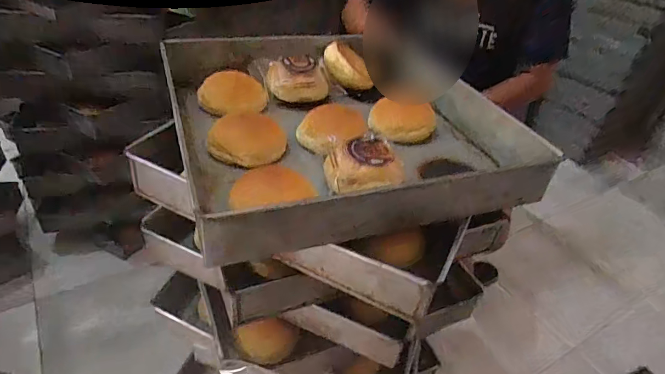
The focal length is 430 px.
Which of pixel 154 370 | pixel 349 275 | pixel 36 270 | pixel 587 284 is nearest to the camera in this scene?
pixel 349 275

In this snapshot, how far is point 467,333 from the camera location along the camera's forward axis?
111.5 centimetres

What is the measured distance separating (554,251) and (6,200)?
5.364ft

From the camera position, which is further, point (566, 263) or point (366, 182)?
point (566, 263)

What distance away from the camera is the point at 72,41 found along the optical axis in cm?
101.5

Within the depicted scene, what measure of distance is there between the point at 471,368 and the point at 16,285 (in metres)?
1.175

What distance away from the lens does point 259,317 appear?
0.607 m

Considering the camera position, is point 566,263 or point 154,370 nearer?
point 154,370

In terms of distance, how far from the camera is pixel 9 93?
1.035m

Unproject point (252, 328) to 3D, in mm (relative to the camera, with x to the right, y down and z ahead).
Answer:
(-113, 199, 609)

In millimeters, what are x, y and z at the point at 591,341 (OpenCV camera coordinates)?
(701, 417, 1171)

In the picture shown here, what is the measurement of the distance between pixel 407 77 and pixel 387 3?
200 millimetres

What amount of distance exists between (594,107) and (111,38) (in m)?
1.676

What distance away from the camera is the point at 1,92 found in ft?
3.378

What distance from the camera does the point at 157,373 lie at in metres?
1.028

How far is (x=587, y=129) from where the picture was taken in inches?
68.41

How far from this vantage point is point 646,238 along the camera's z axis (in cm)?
168.3

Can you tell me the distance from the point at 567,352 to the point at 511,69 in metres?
0.788

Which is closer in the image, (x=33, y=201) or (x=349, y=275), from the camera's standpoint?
(x=349, y=275)

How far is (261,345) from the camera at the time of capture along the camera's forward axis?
61.1 cm

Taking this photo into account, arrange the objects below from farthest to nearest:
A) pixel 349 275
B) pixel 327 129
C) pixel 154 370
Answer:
pixel 154 370 → pixel 327 129 → pixel 349 275

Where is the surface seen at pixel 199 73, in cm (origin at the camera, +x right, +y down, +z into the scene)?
(-21.4, -18.4, 69.8)

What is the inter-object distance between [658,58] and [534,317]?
0.928m
